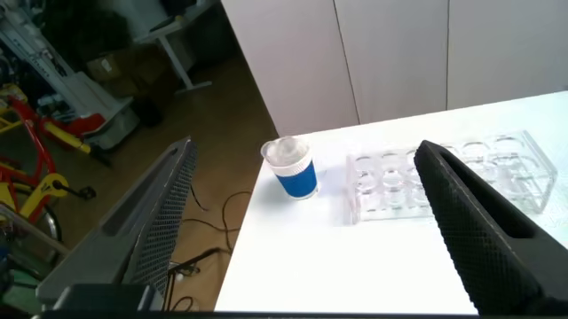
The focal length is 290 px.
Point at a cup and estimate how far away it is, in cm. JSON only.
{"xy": [287, 154], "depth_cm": 49.2}
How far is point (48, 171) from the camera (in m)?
2.18
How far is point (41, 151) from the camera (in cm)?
218.1
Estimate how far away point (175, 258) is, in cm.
156.8
